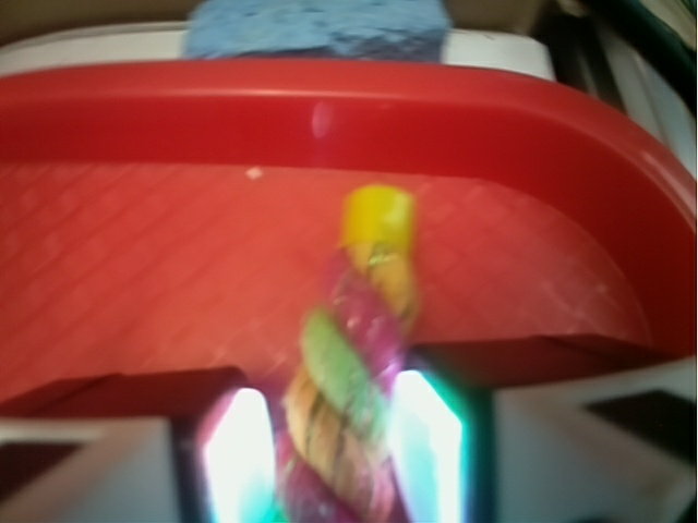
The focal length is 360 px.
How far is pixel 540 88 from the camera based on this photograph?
2.73 inches

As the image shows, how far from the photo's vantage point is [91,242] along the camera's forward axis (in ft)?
0.261

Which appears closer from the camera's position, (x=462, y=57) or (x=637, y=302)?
(x=637, y=302)

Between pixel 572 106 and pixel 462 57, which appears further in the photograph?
pixel 462 57

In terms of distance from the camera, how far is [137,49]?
11.2 cm

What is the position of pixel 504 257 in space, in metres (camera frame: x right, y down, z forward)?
(0.037, -0.002, 0.076)

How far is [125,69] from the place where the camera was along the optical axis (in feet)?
0.246

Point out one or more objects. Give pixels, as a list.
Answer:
- rope [356,371]

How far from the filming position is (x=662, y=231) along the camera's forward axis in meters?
0.064

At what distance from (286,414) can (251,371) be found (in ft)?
0.037

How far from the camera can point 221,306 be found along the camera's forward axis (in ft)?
0.243

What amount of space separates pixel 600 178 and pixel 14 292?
0.129m

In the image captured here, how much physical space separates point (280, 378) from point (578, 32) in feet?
0.428

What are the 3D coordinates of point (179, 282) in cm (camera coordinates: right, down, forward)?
(-3.2, 0.3, 7.6)

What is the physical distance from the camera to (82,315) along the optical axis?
0.074m

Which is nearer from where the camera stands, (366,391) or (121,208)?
(366,391)

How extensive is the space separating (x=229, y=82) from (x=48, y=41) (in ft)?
0.332

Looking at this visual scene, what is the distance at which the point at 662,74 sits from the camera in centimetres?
8.4
